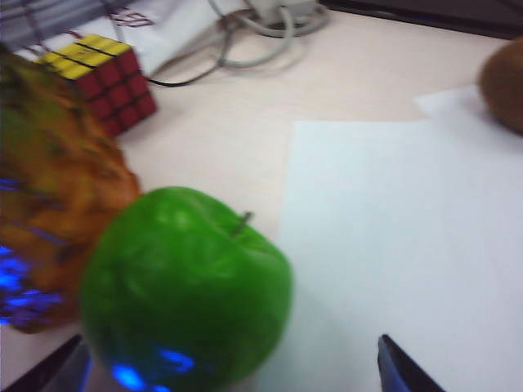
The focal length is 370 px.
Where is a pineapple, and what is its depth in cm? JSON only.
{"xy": [66, 180], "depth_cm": 13.7}
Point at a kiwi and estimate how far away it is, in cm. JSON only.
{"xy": [502, 73], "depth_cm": 24.3}
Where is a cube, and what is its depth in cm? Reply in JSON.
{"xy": [100, 64], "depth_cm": 27.5}
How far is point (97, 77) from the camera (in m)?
0.276
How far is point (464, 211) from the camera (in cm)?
21.3
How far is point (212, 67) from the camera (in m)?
0.377
